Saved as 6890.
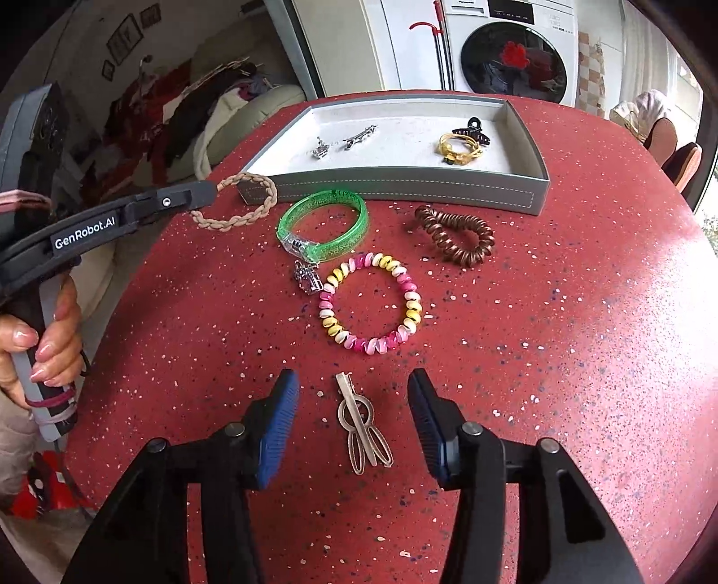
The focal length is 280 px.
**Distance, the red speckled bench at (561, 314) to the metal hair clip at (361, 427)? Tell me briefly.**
Roughly 14.0 cm in a straight line.

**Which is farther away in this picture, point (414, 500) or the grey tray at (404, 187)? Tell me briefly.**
The grey tray at (404, 187).

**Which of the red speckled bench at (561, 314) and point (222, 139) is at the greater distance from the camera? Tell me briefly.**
Point (222, 139) is the more distant one.

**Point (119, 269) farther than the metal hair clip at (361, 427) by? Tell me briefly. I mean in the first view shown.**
Estimated 127.4 cm.

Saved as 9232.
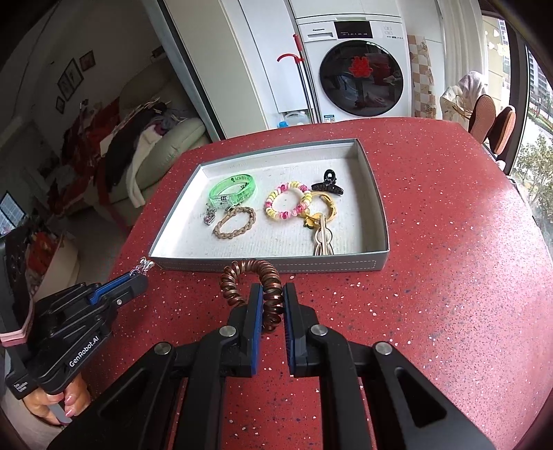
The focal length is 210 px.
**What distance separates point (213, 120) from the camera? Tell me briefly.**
103.1 cm.

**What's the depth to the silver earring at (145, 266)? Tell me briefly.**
About 19.0 cm.

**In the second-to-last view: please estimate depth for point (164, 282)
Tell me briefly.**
25.4 cm, roughly.

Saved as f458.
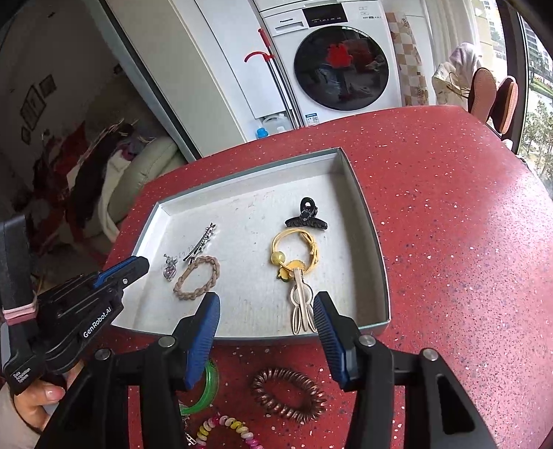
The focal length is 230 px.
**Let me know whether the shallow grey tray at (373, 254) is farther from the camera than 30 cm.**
No.

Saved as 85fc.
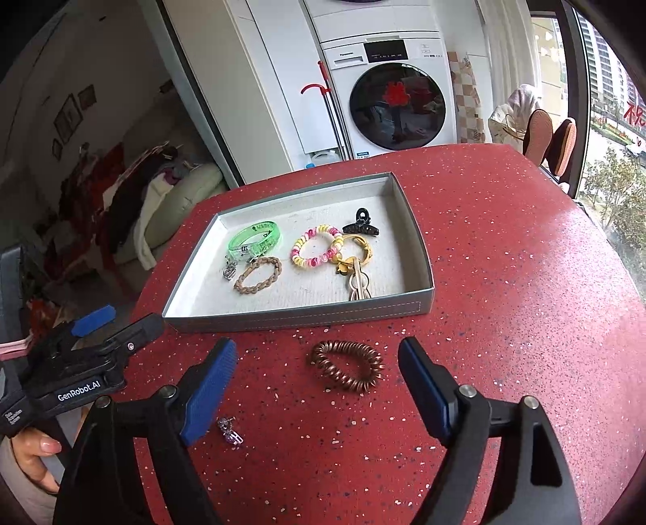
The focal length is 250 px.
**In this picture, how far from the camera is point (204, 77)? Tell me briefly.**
The depth is 71.9 cm.

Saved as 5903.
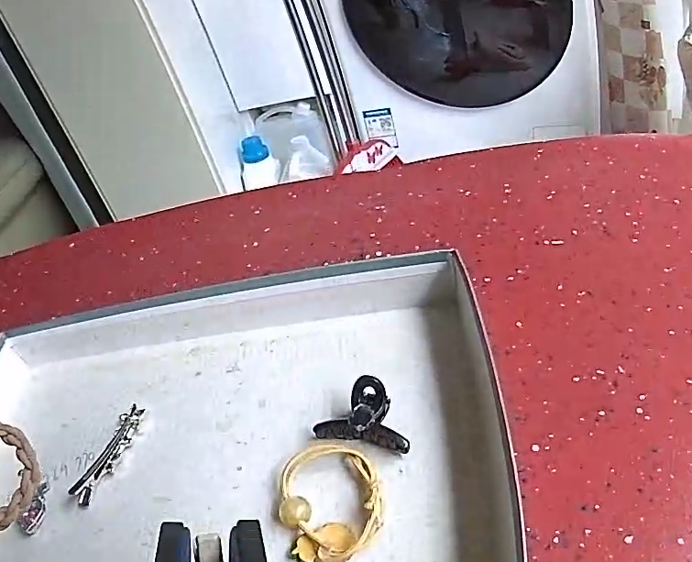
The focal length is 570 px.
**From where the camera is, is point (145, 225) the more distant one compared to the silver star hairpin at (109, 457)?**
Yes.

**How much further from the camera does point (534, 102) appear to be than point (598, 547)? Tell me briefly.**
102.8 cm more distance.

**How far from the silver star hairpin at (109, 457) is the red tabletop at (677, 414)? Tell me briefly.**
Somewhere around 28.6 cm.

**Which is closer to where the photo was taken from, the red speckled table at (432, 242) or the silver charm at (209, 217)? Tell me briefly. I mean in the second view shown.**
The red speckled table is closer to the camera.

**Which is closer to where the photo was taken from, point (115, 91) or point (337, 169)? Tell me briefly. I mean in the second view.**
I'd say point (337, 169).

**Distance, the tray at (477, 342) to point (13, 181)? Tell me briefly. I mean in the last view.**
I get 101.9 cm.

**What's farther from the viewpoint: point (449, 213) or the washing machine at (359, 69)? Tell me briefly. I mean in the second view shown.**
The washing machine at (359, 69).

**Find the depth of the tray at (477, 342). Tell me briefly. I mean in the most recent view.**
I'd estimate 25.1 cm.

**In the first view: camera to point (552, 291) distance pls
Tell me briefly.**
Approximately 14.7 cm.

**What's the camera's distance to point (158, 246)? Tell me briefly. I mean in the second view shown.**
27.4 cm or so.

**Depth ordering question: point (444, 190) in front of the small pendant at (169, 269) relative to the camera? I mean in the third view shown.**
Yes.

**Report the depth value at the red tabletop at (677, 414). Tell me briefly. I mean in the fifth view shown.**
23.3 cm, roughly.

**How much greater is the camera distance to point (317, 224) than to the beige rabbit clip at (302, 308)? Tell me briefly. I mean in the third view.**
Point (317, 224) sits 4.7 cm further back.

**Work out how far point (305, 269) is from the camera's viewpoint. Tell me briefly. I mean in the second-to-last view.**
It's 28.1 cm away.

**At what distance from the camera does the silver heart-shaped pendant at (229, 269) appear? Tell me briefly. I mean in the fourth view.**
The camera is 31.3 cm from the silver heart-shaped pendant at (229, 269).

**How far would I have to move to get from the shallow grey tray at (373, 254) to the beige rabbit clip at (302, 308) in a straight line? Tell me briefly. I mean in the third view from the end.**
They're about 7.3 cm apart.

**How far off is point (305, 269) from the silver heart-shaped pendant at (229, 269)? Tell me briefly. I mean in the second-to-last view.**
They're about 10.6 cm apart.

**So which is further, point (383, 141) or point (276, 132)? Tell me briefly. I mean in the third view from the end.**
The more distant is point (276, 132).

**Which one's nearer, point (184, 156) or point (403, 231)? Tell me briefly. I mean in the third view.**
Point (403, 231) is in front.

